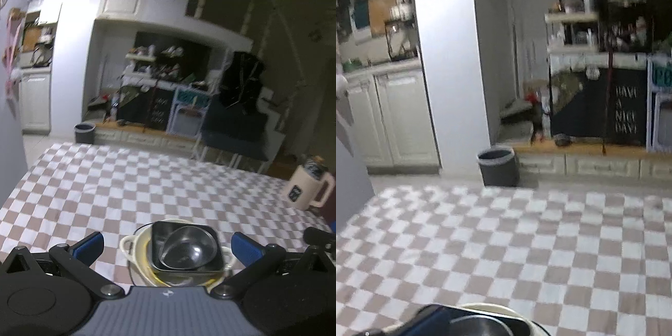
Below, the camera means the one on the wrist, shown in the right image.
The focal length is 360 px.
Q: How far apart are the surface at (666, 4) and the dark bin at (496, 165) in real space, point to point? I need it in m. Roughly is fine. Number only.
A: 1.54
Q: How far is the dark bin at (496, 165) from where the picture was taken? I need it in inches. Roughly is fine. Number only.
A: 89
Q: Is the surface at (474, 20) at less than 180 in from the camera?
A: yes
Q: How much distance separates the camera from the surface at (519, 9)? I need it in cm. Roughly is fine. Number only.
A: 246
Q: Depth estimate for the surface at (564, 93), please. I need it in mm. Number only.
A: 2258
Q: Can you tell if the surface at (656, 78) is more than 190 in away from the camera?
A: no
